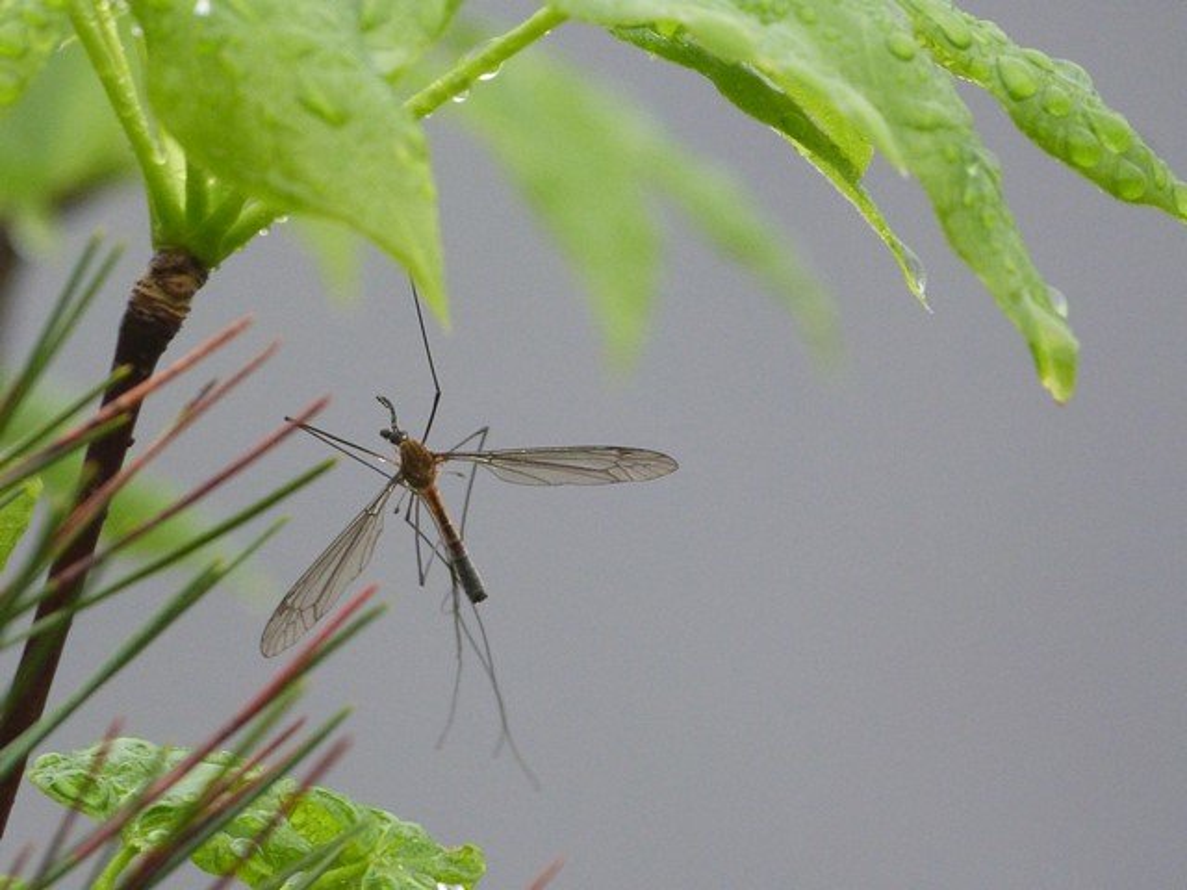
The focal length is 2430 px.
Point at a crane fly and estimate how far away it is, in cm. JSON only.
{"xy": [427, 494], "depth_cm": 19.1}
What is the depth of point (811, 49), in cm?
13.3
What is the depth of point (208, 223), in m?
0.149
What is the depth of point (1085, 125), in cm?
14.6
